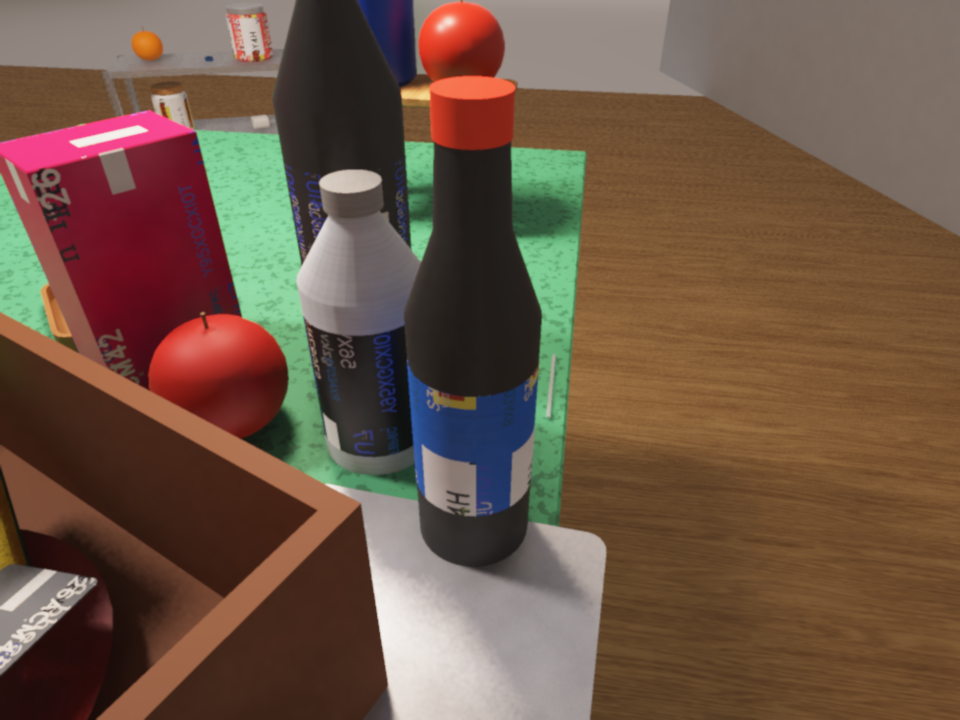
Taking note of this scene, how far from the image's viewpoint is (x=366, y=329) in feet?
1.109

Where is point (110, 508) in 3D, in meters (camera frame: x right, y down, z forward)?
(-0.197, 0.079, 0.354)

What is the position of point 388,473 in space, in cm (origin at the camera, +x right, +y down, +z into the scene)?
(-5.5, 6.9, 40.1)

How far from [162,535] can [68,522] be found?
0.077 m

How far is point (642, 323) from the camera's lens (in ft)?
6.933

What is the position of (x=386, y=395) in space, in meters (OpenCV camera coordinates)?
(-0.052, 0.020, 0.366)

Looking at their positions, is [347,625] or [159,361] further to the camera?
[159,361]

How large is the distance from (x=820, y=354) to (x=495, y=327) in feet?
6.540

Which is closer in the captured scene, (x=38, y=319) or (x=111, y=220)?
(x=111, y=220)

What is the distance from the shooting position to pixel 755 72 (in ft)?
12.206

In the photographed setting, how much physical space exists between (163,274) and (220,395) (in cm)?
11.0

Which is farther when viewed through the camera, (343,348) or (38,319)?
(38,319)

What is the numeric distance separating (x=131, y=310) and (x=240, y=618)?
0.302m

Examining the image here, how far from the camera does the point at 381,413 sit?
0.372 metres

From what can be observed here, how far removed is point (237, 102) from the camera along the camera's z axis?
4091 millimetres

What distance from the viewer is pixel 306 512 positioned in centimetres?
22.8

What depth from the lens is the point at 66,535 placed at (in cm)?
35.8

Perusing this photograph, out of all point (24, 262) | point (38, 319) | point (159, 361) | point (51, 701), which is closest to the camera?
point (51, 701)

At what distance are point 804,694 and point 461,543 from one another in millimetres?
1124

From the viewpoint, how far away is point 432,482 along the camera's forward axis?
1.045 feet

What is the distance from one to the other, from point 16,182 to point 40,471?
0.552ft

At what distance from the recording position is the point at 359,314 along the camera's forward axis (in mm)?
332

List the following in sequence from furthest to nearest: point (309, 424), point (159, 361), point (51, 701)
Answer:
point (309, 424) → point (159, 361) → point (51, 701)
